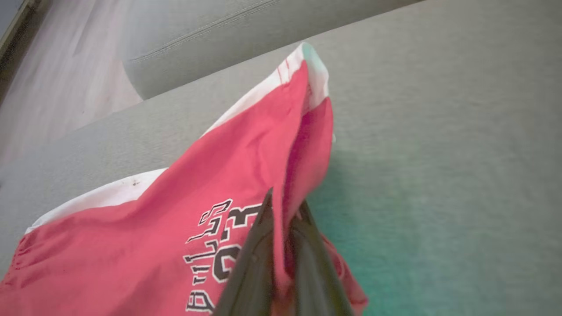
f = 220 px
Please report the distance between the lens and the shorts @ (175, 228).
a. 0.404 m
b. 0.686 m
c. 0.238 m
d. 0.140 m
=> d.
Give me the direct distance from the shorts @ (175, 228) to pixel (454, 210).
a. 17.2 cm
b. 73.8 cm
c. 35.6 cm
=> a.
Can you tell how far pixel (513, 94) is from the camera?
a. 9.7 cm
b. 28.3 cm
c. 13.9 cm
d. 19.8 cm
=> c.
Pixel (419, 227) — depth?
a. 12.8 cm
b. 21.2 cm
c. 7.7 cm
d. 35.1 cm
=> a.
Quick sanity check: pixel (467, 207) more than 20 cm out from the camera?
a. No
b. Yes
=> a.
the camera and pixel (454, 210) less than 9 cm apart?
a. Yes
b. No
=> b.
